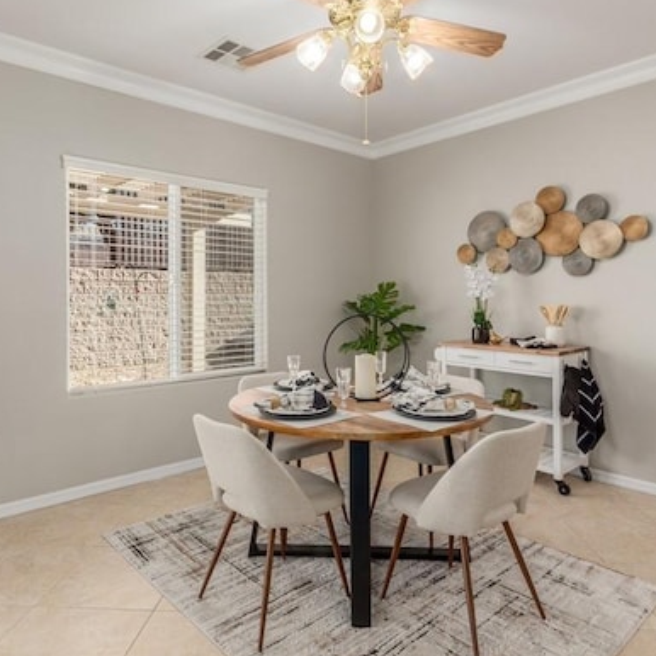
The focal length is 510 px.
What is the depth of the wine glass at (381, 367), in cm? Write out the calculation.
Endpoints: (380, 350), (380, 388)
Physical size ≈ 19.2 cm
Size in pixels = 388 − 350 = 38 px
Depth = focal length × physical size ÷ size in pixels = 510 × 19.2 ÷ 38 = 257.7 cm
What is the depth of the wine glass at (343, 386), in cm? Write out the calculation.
Endpoints: (343, 367), (343, 401)
Physical size ≈ 15.7 cm
Size in pixels = 401 − 367 = 34 px
Depth = focal length × physical size ÷ size in pixels = 510 × 15.7 ÷ 34 = 235.5 cm
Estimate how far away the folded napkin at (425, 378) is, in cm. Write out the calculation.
Endpoints: (401, 383), (449, 388)
Physical size ≈ 23.7 cm
Size in pixels = √((449 − 401)² + (388 − 383)²) = 48 px
Depth = focal length × physical size ÷ size in pixels = 510 × 23.7 ÷ 48 = 251.8 cm
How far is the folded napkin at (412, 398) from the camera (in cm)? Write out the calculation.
Endpoints: (391, 405), (439, 394)
Physical size ≈ 20.0 cm
Size in pixels = √((439 − 391)² + (405 − 394)²) = 49 px
Depth = focal length × physical size ÷ size in pixels = 510 × 20.0 ÷ 49 = 208.2 cm
